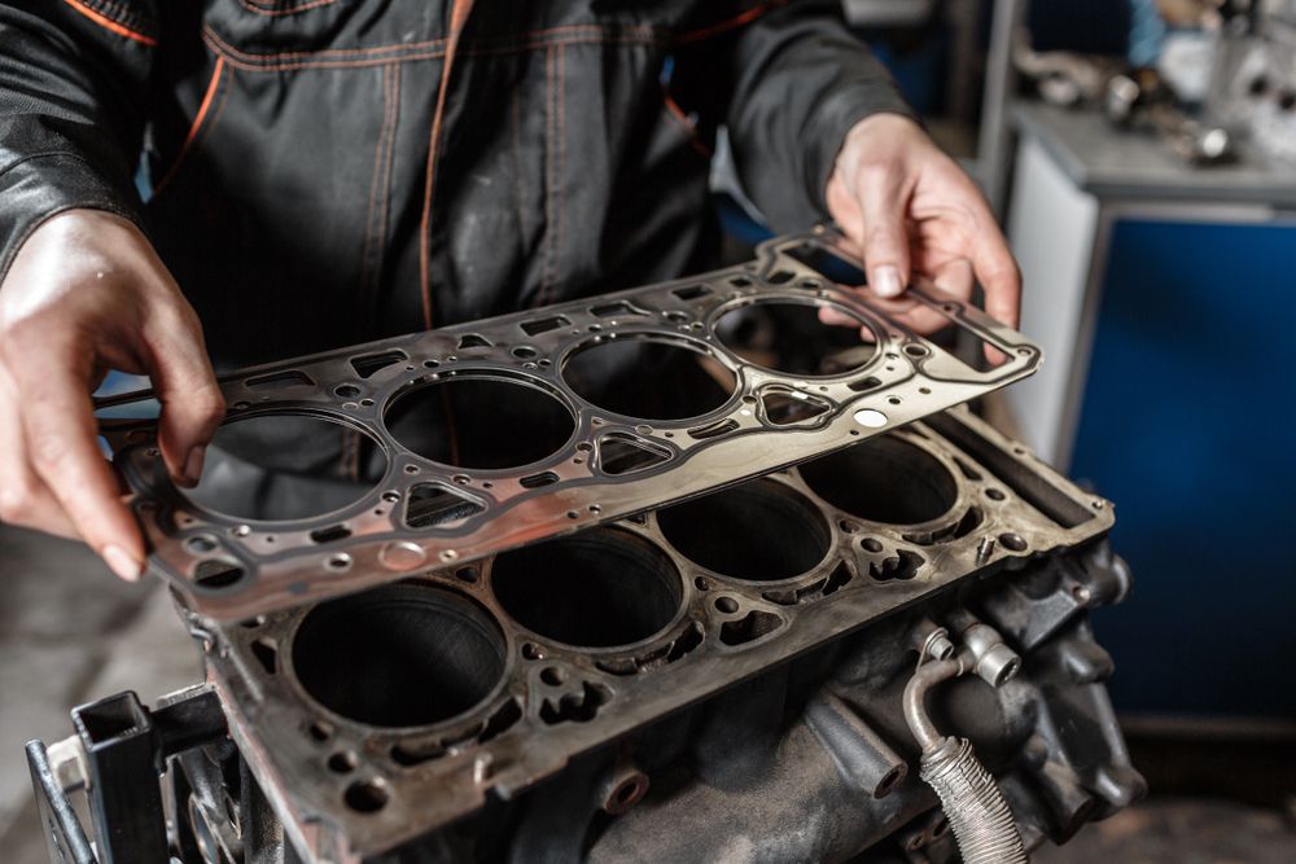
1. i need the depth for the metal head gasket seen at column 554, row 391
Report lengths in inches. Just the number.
27.7
